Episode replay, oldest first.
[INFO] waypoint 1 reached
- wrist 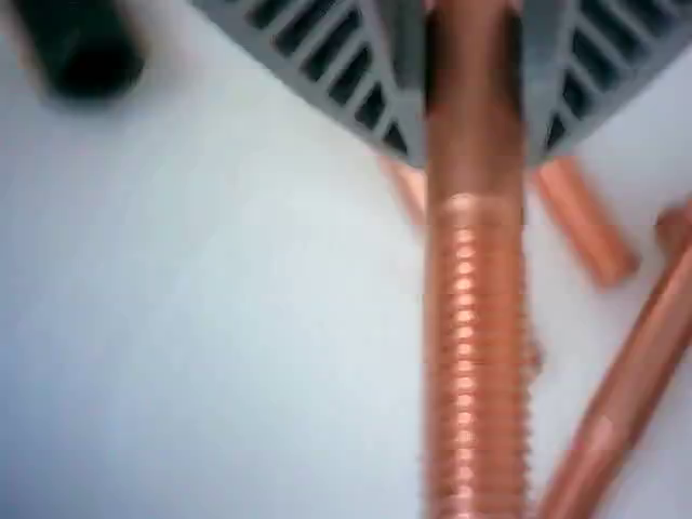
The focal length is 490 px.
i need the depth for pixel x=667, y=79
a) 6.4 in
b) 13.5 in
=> a
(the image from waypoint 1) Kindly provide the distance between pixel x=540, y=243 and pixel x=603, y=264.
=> 0.9 in
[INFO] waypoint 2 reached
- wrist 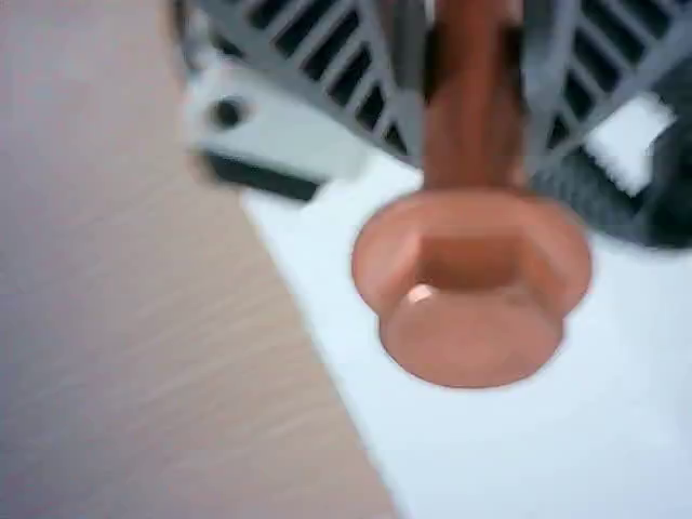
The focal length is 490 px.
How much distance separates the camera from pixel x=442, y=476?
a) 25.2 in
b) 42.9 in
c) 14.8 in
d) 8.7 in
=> c
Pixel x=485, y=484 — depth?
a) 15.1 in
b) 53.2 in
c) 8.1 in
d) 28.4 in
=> a
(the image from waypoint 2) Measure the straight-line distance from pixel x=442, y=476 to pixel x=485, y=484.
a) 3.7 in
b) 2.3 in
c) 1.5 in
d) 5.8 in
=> c
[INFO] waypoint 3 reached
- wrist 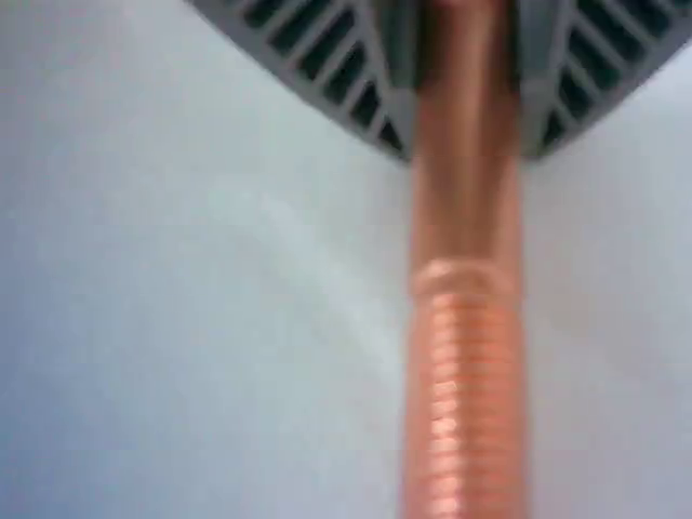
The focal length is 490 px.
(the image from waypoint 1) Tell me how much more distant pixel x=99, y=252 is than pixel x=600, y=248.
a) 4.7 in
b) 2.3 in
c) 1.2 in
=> c
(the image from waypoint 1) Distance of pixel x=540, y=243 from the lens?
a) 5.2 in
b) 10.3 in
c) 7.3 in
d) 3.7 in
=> c
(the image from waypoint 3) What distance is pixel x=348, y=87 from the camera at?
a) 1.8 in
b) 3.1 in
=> b
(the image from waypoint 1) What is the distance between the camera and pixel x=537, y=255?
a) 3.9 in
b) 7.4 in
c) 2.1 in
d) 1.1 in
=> b
